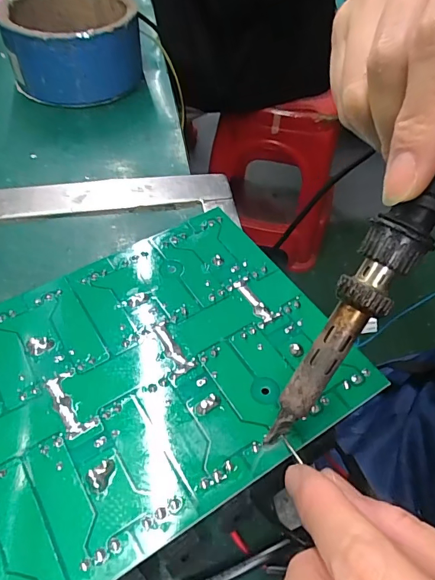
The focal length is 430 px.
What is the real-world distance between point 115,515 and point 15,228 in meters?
0.228

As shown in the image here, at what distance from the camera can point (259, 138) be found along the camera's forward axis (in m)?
1.098

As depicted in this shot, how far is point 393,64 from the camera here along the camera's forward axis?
0.421ft

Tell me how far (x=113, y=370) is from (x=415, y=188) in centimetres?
13.1

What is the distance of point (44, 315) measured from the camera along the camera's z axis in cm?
19.6

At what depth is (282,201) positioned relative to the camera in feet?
5.325

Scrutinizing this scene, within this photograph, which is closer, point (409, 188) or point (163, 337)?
point (409, 188)

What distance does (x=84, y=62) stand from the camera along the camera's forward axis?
0.370m

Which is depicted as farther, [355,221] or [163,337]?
[355,221]

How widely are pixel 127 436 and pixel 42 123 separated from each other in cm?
32.0

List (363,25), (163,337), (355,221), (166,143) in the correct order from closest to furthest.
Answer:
(363,25) → (163,337) → (166,143) → (355,221)

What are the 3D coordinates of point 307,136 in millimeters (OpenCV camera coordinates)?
(215, -366, 1032)

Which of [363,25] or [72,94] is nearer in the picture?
[363,25]

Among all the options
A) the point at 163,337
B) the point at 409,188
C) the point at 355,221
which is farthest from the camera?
the point at 355,221

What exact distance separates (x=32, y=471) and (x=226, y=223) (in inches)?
5.87

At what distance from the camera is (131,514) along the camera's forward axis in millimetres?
146

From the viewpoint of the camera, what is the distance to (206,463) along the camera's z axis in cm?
15.7

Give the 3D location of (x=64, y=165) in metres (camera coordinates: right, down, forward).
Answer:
(-0.124, -0.100, 0.346)

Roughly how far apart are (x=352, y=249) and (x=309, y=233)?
0.170 meters

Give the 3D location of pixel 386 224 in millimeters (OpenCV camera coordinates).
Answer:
(54, -21, 137)

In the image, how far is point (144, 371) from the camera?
17.9cm

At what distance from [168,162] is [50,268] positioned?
0.133 metres

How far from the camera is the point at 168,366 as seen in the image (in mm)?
180
